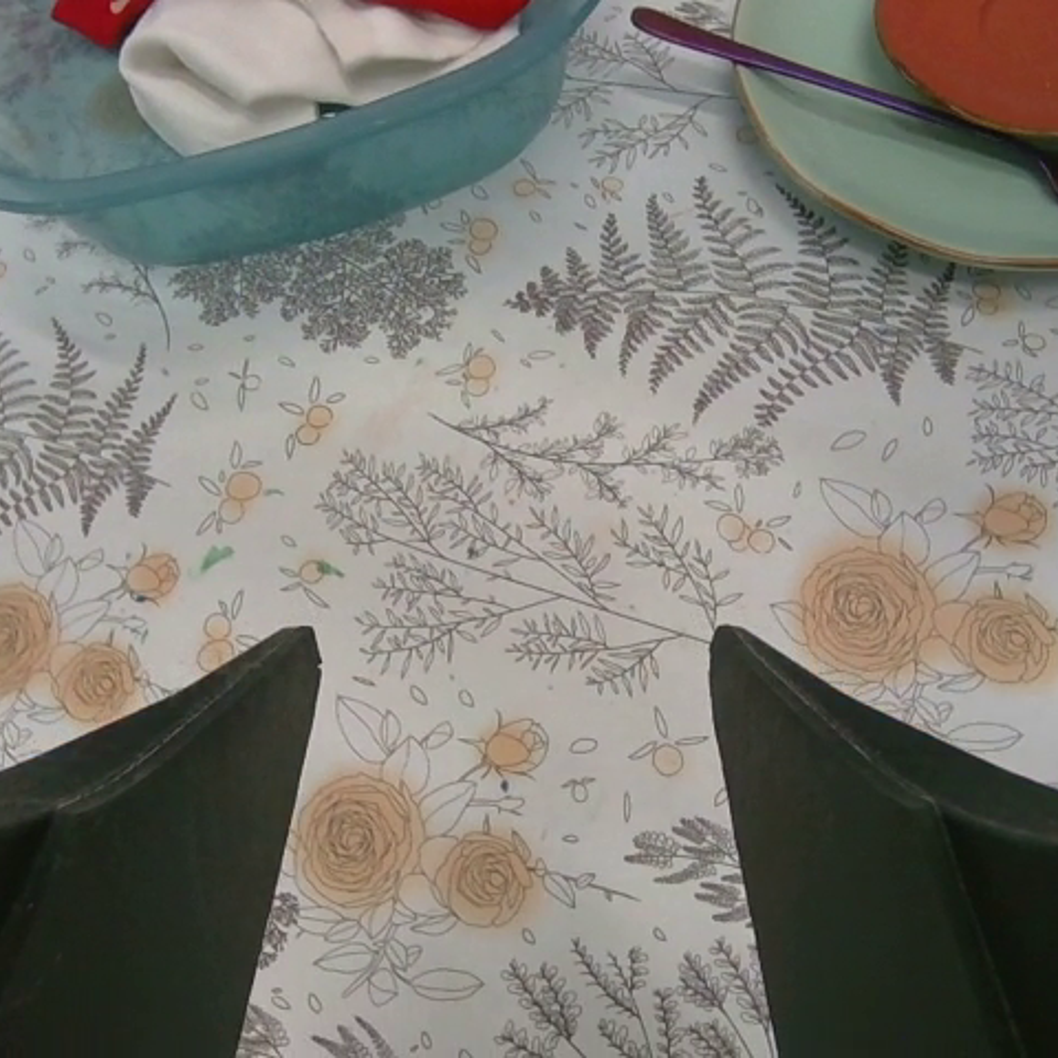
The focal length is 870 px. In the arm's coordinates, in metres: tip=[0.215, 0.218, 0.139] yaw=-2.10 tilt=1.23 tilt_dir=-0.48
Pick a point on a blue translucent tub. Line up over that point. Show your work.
Blue translucent tub: at (16, 111)
Going straight down, the gripper lands at: (572, 743)
Error right in the image ≈ -0.244 m
Error up in the image ≈ 0.277 m
Image right, in the arm's axes = (cos(yaw), sin(yaw)) = (cos(-2.10), sin(-2.10)) = (-0.505, -0.863)
Image up, in the arm's axes = (-sin(yaw), cos(yaw)) = (0.863, -0.505)
Move = error right × image right + error up × image up = -0.244 × (-0.505, -0.863) + 0.277 × (0.863, -0.505) = (0.362, 0.071) m
Target = tip + move = (0.215, 0.218) + (0.362, 0.071) = (0.577, 0.289) m
Distance to move = √(0.362² + 0.071²) = 0.369 m
Lined up to begin with (within 0.02 m)? 0.369 ≥ 0.02, so no
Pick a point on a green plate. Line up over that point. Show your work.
Green plate: at (926, 186)
Going straight down, the gripper lands at: (572, 743)
Error right in the image ≈ 0.128 m
Error up in the image ≈ 0.186 m
Image right, in the arm's axes = (cos(yaw), sin(yaw)) = (cos(-2.10), sin(-2.10)) = (-0.505, -0.863)
Image up, in the arm's axes = (-sin(yaw), cos(yaw)) = (0.863, -0.505)
Move = error right × image right + error up × image up = 0.128 × (-0.505, -0.863) + 0.186 × (0.863, -0.505) = (0.096, -0.204) m
Target = tip + move = (0.215, 0.218) + (0.096, -0.204) = (0.311, 0.014) m
Distance to move = √(0.096² + (-0.204)²) = 0.225 m
Lined up to begin with (within 0.02 m)? 0.225 ≥ 0.02, so no
